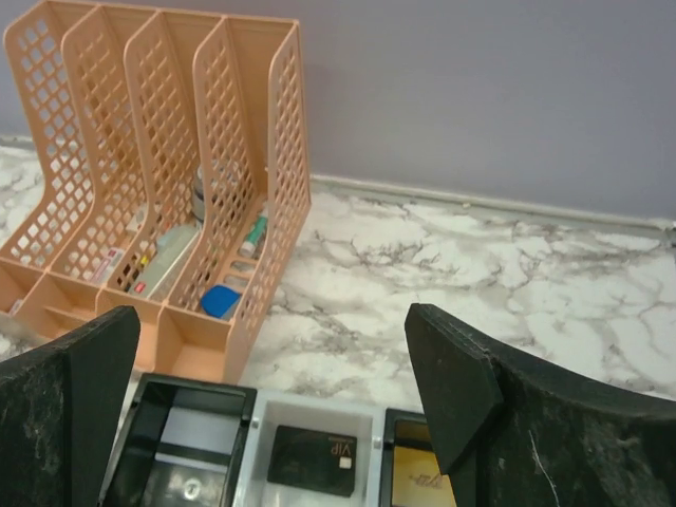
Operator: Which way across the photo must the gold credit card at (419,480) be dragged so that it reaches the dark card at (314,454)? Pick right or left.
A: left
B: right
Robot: A
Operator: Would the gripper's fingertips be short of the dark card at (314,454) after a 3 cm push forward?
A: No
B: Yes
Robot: B
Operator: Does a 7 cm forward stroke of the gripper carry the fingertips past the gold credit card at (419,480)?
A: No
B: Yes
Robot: B
